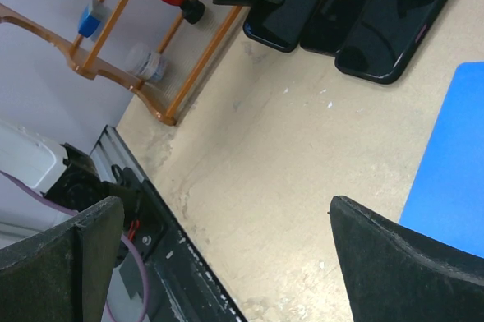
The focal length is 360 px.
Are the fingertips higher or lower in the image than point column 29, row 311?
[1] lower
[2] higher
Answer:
[2] higher
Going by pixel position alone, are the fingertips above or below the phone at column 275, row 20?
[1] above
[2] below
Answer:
[2] below
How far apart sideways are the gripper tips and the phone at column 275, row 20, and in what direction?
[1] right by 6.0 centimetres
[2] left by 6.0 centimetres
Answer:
[1] right by 6.0 centimetres
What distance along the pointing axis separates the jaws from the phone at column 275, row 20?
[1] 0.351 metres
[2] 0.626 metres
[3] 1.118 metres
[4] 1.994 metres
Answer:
[1] 0.351 metres
